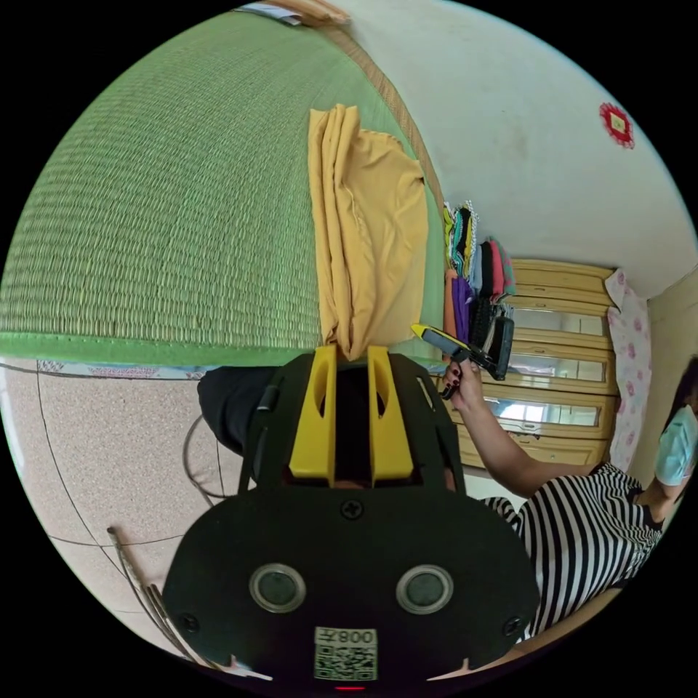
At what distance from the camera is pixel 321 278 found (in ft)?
0.671

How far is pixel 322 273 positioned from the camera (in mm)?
203
